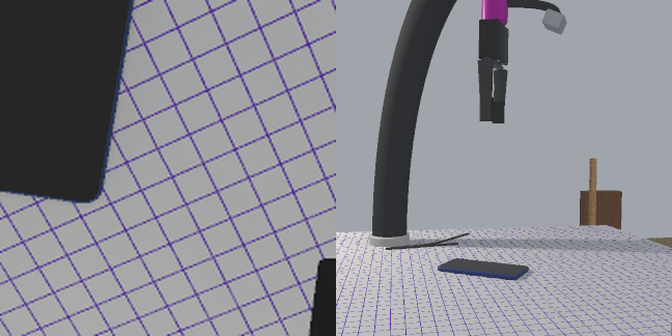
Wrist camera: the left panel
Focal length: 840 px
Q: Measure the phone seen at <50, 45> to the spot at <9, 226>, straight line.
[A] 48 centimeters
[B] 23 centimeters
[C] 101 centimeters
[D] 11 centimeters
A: D
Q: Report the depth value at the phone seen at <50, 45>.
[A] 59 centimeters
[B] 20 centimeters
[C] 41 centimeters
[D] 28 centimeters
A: C
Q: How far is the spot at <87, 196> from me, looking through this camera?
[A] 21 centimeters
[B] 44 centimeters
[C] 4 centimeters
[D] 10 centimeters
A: B
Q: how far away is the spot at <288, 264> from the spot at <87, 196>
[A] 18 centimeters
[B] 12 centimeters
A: B
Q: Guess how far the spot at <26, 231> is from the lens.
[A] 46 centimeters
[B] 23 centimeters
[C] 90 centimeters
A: A
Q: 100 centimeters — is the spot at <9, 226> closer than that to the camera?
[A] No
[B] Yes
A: B
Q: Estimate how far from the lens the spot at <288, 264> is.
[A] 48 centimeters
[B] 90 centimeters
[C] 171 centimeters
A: A
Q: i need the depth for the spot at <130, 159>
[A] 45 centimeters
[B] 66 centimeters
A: A
